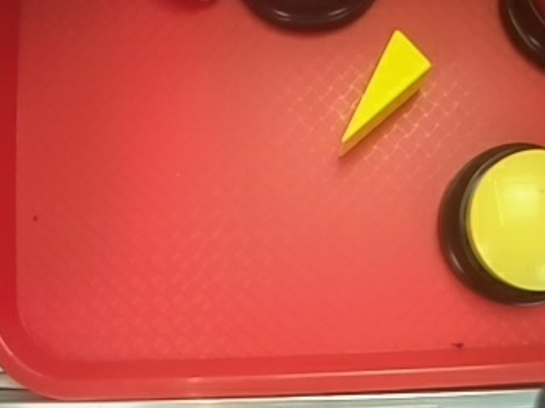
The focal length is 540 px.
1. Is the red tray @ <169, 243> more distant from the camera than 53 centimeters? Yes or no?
no
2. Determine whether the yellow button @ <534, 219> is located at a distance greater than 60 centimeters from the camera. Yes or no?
no
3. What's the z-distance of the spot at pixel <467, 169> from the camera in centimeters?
about 27.9 centimeters
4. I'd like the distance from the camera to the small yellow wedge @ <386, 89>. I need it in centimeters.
about 27.3 centimeters
